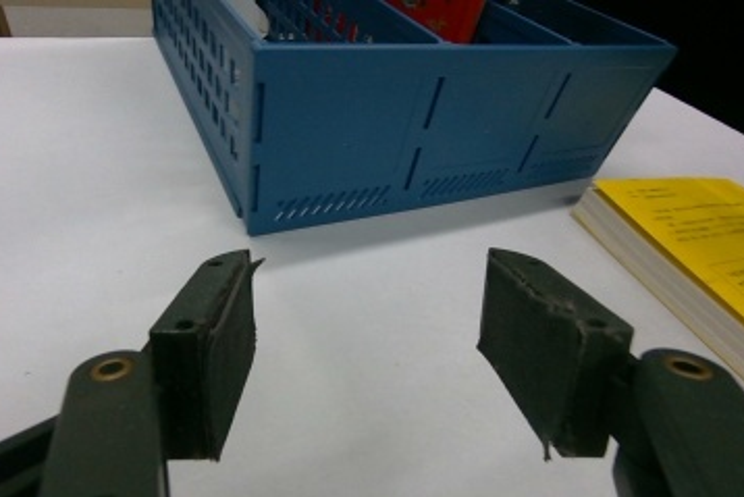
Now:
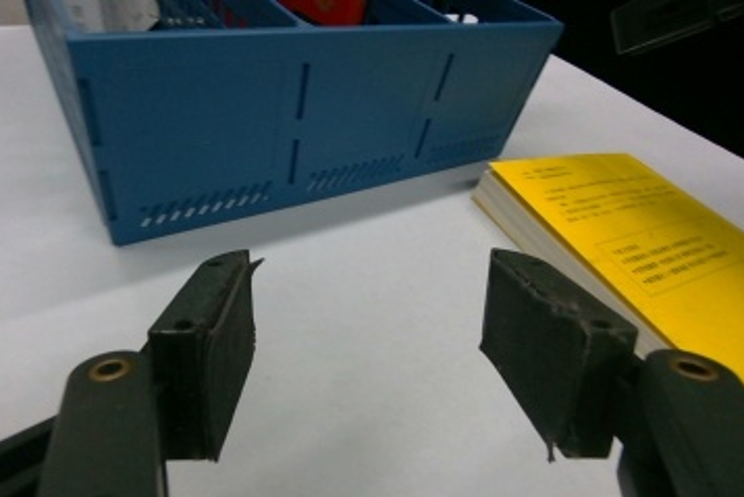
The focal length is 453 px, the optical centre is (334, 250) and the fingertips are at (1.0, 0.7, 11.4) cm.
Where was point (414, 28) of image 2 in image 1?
[540, 48]
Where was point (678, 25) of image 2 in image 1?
out of view
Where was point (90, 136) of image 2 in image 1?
[253, 133]
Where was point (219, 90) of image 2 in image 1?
[364, 98]
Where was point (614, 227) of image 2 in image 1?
[726, 250]
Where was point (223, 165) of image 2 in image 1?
[353, 167]
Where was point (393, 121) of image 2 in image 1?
[505, 135]
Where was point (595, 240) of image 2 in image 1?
[708, 261]
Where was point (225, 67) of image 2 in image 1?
[374, 78]
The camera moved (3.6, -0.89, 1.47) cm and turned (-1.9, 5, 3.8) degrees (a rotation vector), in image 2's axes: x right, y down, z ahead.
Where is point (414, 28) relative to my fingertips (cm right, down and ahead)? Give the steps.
In image 1: (540, 48)
Lens distortion: small
Corrected for the turn = (540, 48) rotated by (1.9, -5, -3.8) degrees = (483, 25)
Disparity in x = 483 - 414 = 69 px
Pixels from centre = 483 - 334 = 149 px
Depth = (focal length * move right - pixels from centre * move ahead) / disparity = (453 * 3.6 - 149 * 1.47) / 69 = (1630.8 - 219.03) / 69 = 1411.77 / 69 = 20.5 cm
Right of the camera = (x - centre x) * depth / focal length = (414 - 334) * 20.5 / 453 = 3.6 cm
Down from the camera = (y - centre y) * depth / focal length = (28 - 250) * 20.5 / 453 = -10.0 cm
Offset = (right, down, depth) - fingertips = (3.6, -10.0, 20.5) - (1.0, 0.7, 11.4) = (2.6, -10.7, 9.1) cm
Is that point where the fingertips would close? no
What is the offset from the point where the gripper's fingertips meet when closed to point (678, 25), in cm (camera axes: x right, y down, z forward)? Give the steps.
In image 1: out of view, so can't triangulate
Estimated depth ~ 23.0 cm
Right of the camera ~ 17.7 cm
Down from the camera ~ -11.5 cm
Offset = (right, down, depth) - fingertips = (17.7, -11.5, 23.0) - (1.0, 0.7, 11.4) = (16.7, -12.2, 11.6) cm
Is that point where the fingertips would close? no
